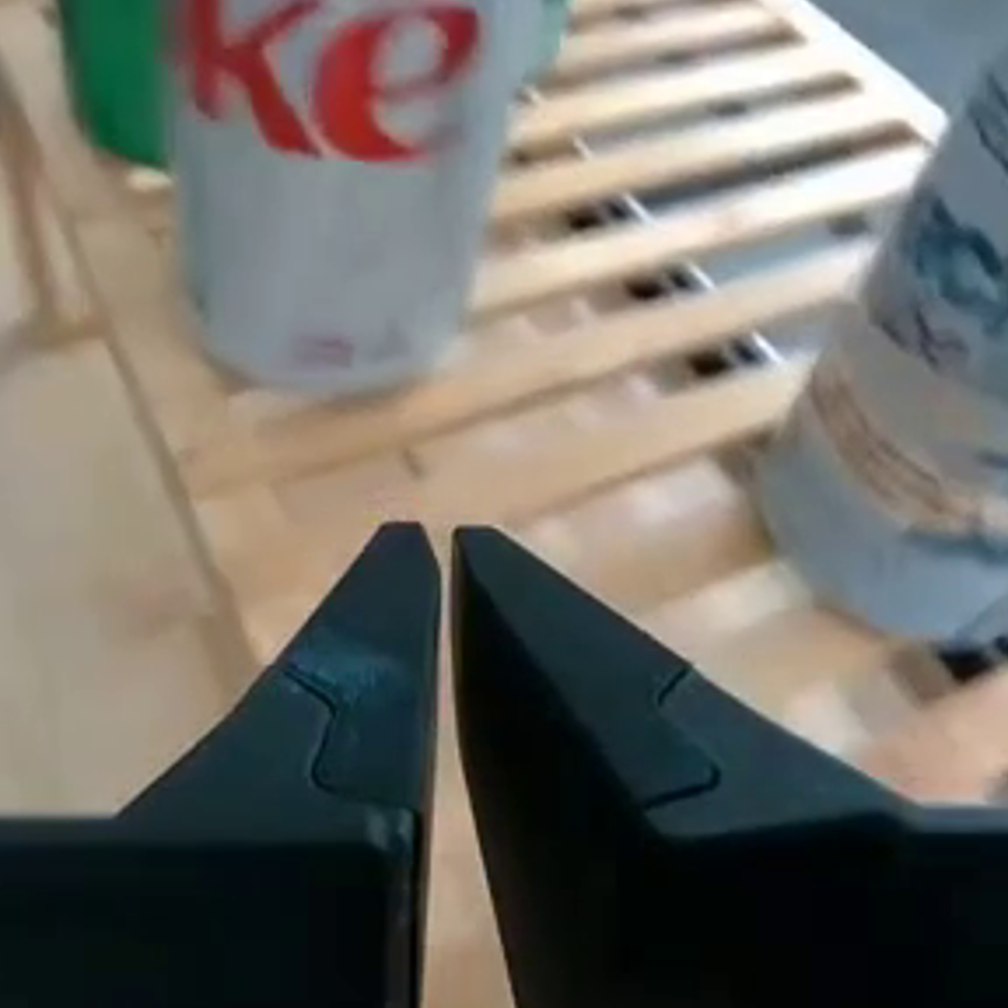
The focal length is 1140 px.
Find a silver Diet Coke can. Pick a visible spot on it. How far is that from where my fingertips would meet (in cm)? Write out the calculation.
Where the fingertips would meet: pixel (467, 582), depth ≈ 10.9 cm
Silver Diet Coke can: pixel (334, 85), depth ≈ 17.8 cm
Forward = object depth - fingertip depth = 17.8 - 10.9 = 6.9 cm
Right of the fingertips ≈ -1.4 cm
Down from the fingertips ≈ -6.6 cm
Distance = √(forward² + right² + down²) = √(6.9² + (-1.4)² + (-6.6)²) = 9.7 cm
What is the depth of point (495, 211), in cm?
29.1
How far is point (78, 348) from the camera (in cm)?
47.5
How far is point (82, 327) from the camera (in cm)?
47.6
